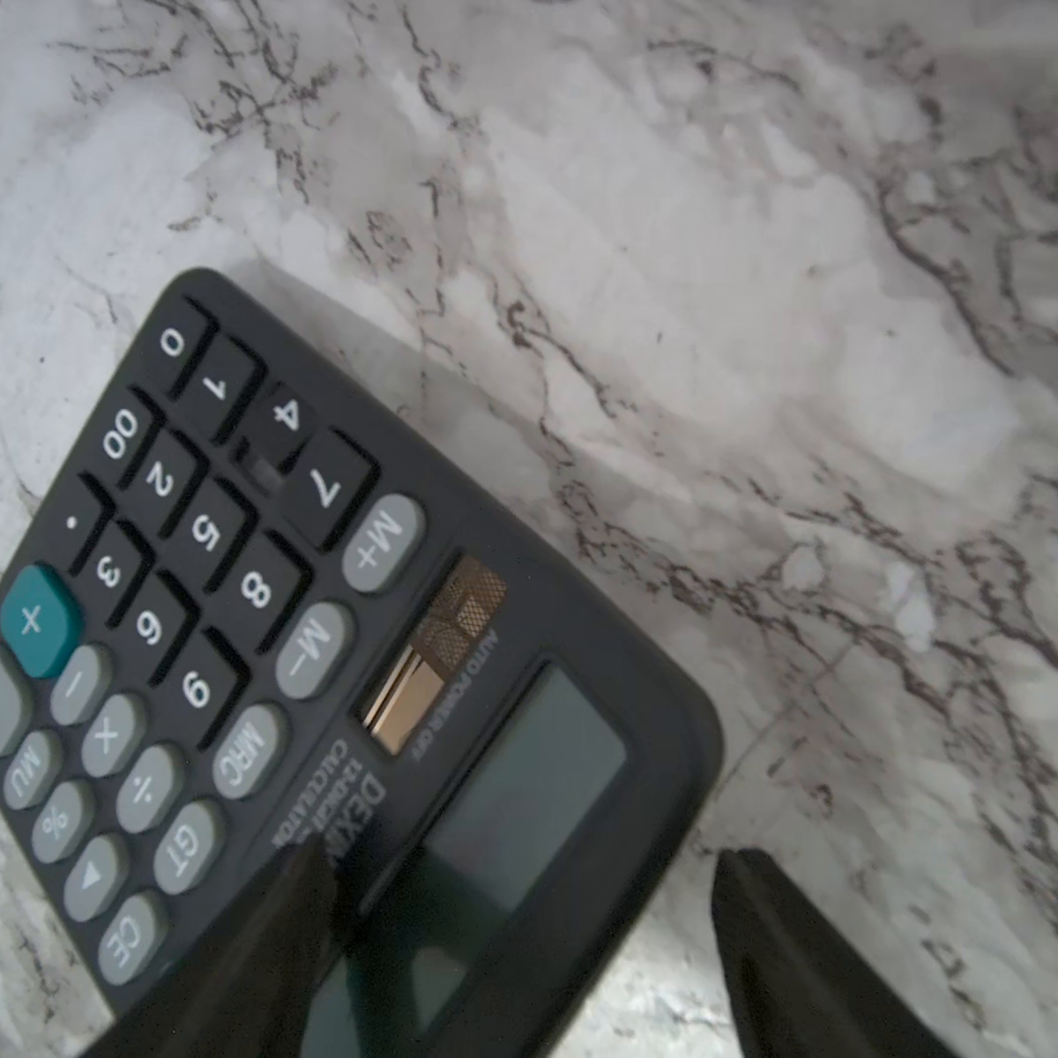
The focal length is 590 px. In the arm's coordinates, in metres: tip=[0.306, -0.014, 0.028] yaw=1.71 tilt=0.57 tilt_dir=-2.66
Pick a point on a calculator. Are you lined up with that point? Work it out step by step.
Calculator: pixel (283, 648)
Where the gripper would land: (518, 875)
Offset right in the image ≈ -0.039 m
Offset up in the image ≈ 0.035 m
Image right, in the arm's axes = (cos(yaw), sin(yaw)) = (cos(1.71), sin(1.71)) = (-0.139, 0.990)
Image up, in the arm's axes = (-sin(yaw), cos(yaw)) = (-0.990, -0.139)
Move = offset right × image right + offset up × image up = -0.039 × (-0.139, 0.990) + 0.035 × (-0.990, -0.139) = (-0.029, -0.043) m
New position = tip + move = (0.306, -0.014) + (-0.029, -0.043) = (0.277, -0.057) m
Distance to move = √((-0.029)² + (-0.043)²) = 0.052 m
Lined up (within 0.02 m)? 0.052 ≥ 0.02, so no
